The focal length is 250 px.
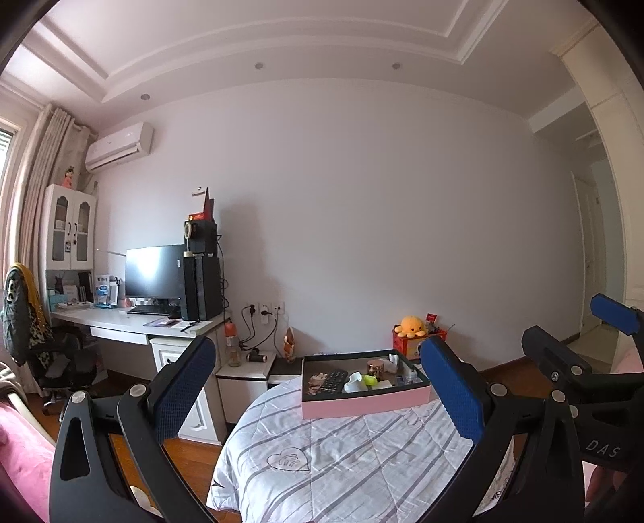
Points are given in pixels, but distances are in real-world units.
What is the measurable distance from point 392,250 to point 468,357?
1092 millimetres

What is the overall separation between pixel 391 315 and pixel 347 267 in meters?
0.446

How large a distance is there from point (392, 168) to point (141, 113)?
94.56 inches

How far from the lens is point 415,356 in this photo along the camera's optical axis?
54.88 inches

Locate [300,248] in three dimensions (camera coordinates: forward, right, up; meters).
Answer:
(1.610, -0.097, 0.104)

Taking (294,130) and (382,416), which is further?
(294,130)

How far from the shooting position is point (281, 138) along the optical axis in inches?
64.72

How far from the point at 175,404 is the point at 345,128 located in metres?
1.932

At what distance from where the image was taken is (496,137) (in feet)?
5.502

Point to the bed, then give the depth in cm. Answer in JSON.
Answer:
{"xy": [322, 463], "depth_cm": 29.9}

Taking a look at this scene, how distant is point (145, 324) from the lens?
111.9cm

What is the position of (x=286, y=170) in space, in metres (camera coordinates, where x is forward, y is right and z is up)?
(1.633, -0.205, 0.654)

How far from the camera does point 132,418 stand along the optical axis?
0.051 m

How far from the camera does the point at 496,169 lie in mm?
1668

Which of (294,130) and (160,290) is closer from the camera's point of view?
(160,290)

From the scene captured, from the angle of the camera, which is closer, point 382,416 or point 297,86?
point 382,416

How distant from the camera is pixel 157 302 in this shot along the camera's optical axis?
1.507 metres

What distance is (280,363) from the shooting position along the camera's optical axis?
1469mm
